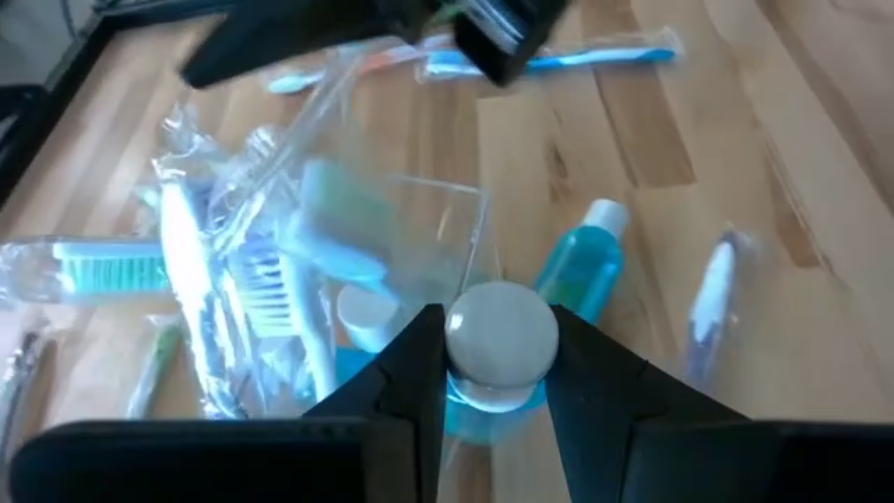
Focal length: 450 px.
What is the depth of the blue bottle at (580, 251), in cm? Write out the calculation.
Real size ≈ 3.5 cm
Endpoints: (559, 242), (620, 270)
Size in the image = √((620 - 559)² + (270 - 242)²) = 67 px
Distance from the camera = focal length × real size / size in the image = 450 × 3.5 / 67 = 23.5 cm
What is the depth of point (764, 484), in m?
0.04
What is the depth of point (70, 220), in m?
0.37
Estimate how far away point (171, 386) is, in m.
0.27
